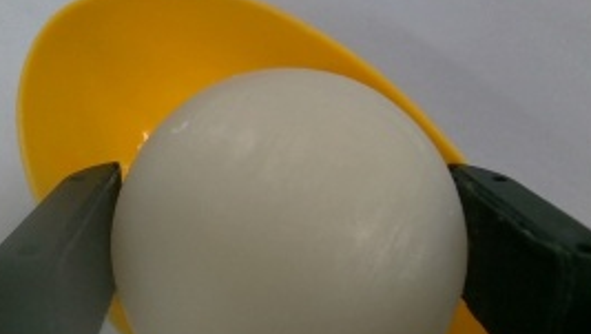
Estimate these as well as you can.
depth from camera for the yellow bowl near column 107, row 78
Reply in plain English.
=> The yellow bowl near column 107, row 78 sits about 4.7 inches away.
Estimate the depth separation of pixel column 381, row 45 relative to the white ball near column 286, row 266. Reply in plain English.
=> I'd say 3.7 inches.
What's the depth of pixel column 286, row 206 in this frame? Reply in plain English.
=> 2.7 inches, roughly.
Pixel column 324, row 162 is how far from the camera? Reply in plain English.
=> 2.8 inches or so.
Is pixel column 286, row 178 nearer to the camera than pixel column 295, row 36, or the other way round? Reply in plain English.
=> Pixel column 286, row 178 is closer to the camera.
Under 3 inches from the camera, pixel column 552, row 193?
=> nope
Compute the depth of pixel column 288, row 120 in camera coordinates. Reply in plain English.
=> Approximately 2.9 inches.
